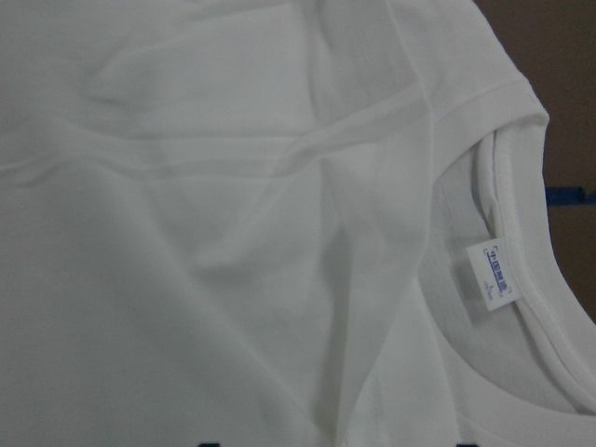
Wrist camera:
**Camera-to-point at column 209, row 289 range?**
roughly 7.3 in

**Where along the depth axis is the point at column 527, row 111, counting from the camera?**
roughly 8.7 in

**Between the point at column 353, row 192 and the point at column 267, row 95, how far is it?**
roughly 2.4 in

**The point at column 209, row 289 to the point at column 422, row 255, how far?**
roughly 3.8 in

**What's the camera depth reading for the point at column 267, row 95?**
roughly 8.1 in

